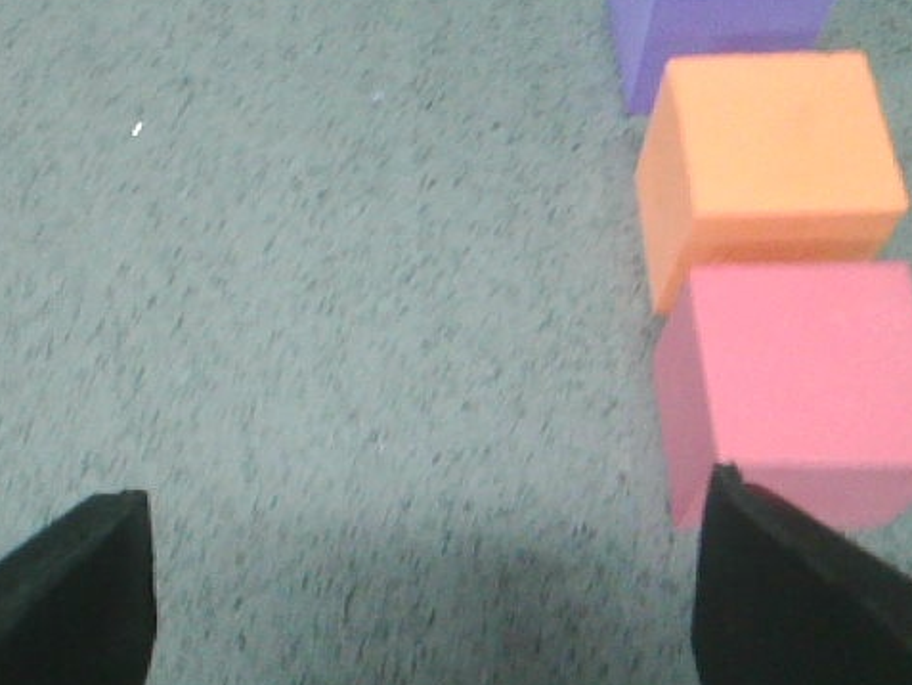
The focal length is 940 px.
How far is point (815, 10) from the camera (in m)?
0.314
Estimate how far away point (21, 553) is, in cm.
9.3
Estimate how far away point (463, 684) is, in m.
0.264
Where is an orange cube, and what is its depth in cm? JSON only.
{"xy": [767, 163], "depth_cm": 26.9}
